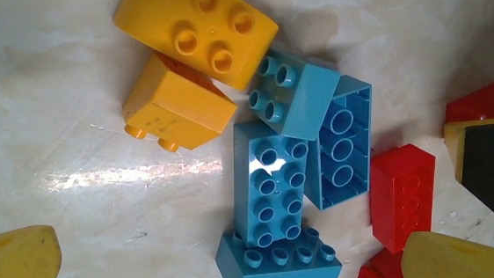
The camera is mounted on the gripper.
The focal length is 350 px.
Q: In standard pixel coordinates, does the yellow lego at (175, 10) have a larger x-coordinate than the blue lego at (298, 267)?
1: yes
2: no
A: 2
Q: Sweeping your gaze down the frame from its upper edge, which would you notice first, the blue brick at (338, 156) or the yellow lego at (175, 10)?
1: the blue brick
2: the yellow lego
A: 2
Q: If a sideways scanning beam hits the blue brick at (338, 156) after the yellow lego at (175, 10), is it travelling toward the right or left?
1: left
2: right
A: 2
